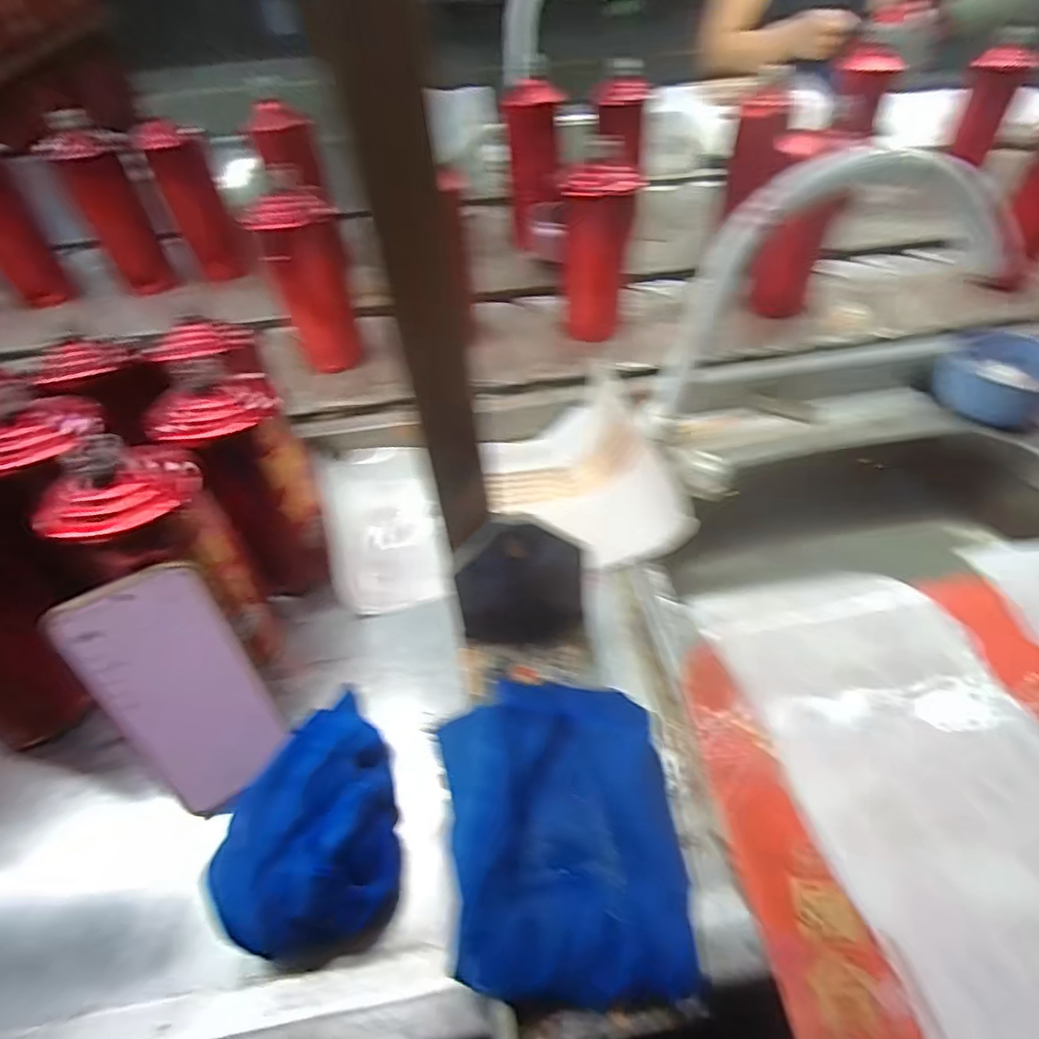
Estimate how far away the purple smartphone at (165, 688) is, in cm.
37.4
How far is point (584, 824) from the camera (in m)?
0.34
